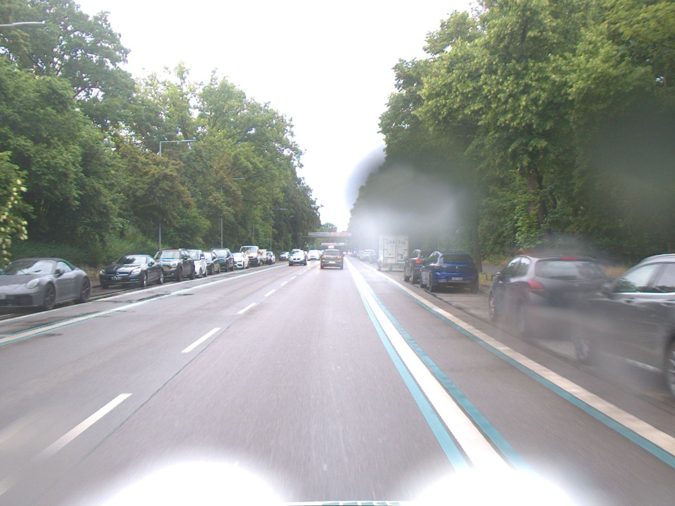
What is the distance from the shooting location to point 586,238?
34.0 metres

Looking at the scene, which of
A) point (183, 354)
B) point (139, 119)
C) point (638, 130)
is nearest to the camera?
point (183, 354)

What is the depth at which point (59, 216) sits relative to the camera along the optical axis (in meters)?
32.2

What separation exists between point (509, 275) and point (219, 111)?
201ft

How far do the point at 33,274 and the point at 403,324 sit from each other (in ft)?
33.4

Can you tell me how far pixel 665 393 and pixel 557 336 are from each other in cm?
485

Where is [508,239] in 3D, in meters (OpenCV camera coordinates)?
(11.95, -0.88, 47.52)

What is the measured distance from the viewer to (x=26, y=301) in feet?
55.5

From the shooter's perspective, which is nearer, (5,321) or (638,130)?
(5,321)

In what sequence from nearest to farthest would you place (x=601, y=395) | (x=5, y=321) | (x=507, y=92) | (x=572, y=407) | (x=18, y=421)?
(x=18, y=421)
(x=572, y=407)
(x=601, y=395)
(x=5, y=321)
(x=507, y=92)

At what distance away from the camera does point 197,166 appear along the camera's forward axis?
206ft

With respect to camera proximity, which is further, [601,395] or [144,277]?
[144,277]

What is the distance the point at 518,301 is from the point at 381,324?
2832 millimetres

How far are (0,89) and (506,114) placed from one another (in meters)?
17.0

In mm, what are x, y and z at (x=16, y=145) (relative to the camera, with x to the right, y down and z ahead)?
(-10769, -3438, 22882)

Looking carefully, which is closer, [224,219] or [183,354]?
[183,354]

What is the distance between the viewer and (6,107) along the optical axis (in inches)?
889

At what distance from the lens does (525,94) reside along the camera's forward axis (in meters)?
22.7

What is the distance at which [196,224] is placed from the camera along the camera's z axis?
50.6 metres

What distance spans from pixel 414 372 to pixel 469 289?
16.8 m

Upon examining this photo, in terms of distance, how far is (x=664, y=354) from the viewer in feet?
24.1

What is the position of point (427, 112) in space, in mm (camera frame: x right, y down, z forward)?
(3292, -4879, 24762)

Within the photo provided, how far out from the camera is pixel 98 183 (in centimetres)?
2946
